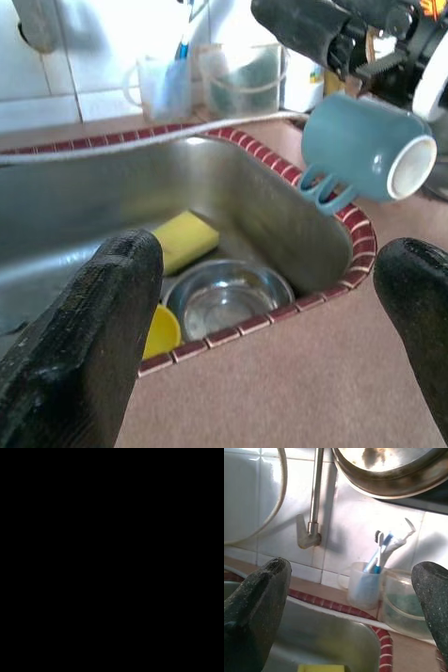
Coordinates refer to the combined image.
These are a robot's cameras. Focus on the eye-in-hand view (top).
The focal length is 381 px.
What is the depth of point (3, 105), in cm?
45.5
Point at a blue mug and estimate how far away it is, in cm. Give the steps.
Location: (353, 146)
Opposite edges: (301, 145), (428, 176)
Size in pixels = sqrt((428 - 301)^2 + (176 - 145)^2) = 131 px
True size ≈ 11.2 cm
Depth = focal length * true size / size in pixels = 381 * 11.2 / 131 = 32.6 cm
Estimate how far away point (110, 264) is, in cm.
7.9
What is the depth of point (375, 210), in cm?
32.9
